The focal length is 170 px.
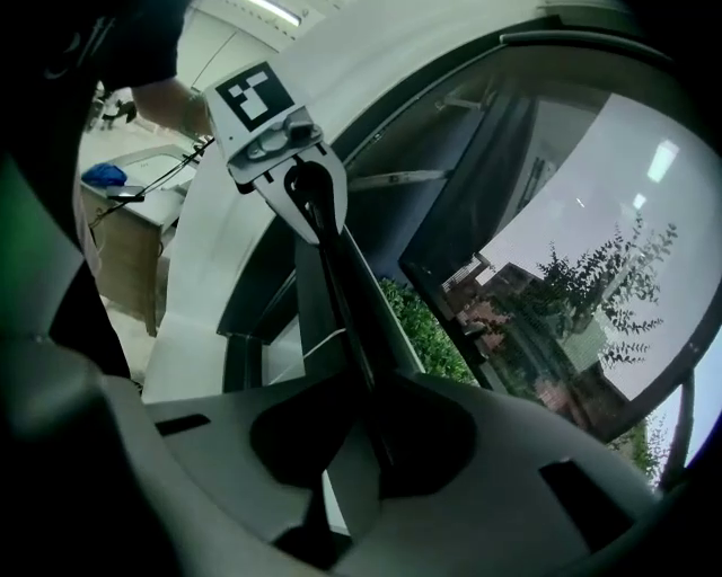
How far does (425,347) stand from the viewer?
23.31 inches

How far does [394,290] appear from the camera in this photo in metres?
0.72

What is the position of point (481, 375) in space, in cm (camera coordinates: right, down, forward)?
(24.9, 19.3, 28.9)

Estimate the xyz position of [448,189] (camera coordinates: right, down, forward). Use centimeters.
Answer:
(24.3, -26.6, 41.6)

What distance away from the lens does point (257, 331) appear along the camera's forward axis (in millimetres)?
649

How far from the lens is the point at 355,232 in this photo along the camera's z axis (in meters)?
0.48

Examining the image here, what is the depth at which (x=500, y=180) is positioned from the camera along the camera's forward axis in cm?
43.1

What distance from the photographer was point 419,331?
63.8cm

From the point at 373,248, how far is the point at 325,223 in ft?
1.24

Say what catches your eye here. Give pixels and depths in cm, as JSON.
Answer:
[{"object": "bar", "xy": [337, 287], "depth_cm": 15.0}]

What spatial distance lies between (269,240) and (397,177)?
1.256ft

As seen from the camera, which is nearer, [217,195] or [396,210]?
[217,195]

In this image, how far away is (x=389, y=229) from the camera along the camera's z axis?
1.712ft

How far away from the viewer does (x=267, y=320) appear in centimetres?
62.6

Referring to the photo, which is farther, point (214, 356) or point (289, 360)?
point (289, 360)

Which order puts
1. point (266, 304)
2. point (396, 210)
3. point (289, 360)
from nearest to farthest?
point (396, 210) < point (266, 304) < point (289, 360)

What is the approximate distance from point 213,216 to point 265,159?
36.5cm

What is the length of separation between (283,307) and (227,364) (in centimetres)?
33.1
